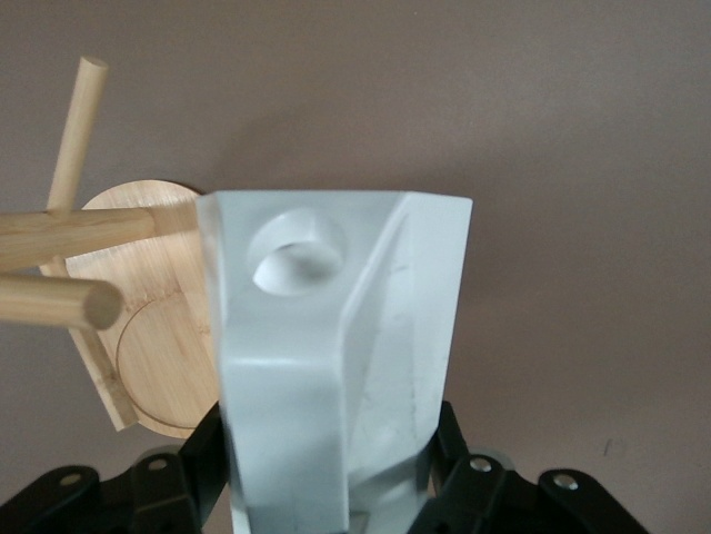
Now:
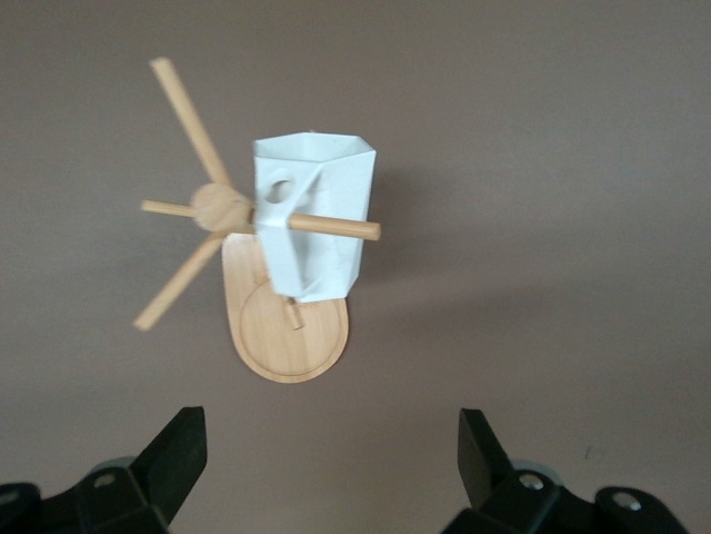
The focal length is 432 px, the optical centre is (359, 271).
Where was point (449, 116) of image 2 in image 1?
[374, 25]
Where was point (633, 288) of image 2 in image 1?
[649, 236]
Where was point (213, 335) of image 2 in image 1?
[86, 390]
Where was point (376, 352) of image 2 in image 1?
hidden
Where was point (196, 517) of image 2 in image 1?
out of view
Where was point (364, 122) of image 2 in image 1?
[249, 50]
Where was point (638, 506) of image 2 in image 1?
on the gripper
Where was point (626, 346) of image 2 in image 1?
[644, 312]
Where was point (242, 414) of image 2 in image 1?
hidden
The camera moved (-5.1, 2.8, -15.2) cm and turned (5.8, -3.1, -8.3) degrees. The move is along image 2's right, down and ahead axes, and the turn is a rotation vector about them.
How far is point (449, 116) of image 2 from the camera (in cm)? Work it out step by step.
In image 1: (374, 25)
Lens distortion: small
Without the rotation = (374, 25) rotated by (-5.8, 3.1, 8.3) degrees = (427, 85)
Shift in y = 85 - 116 = -31 px
Pixels from centre = 85 - 271 = -186 px
Depth = (focal length * move down - pixels from centre * move ahead) / shift = (432 * 2.8 - (-186) * (-15.2)) / (-31) = (1209.6 - 2827.2) / (-31) = -1617.6 / (-31) = 52.2 cm
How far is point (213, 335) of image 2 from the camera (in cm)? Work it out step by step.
In image 1: (86, 390)
Lens distortion: small
Without the rotation = (86, 390) rotated by (-5.8, 3.1, 8.3) degrees = (93, 394)
Shift in x = 93 - 213 = -120 px
Pixels from centre = 93 - 359 = -266 px
Depth = (focal length * move right - pixels from centre * move ahead) / shift = (432 * (-5.1) - (-266) * (-15.2)) / (-120) = (-2203.2 - 4043.2) / (-120) = -6246.4 / (-120) = 52.1 cm
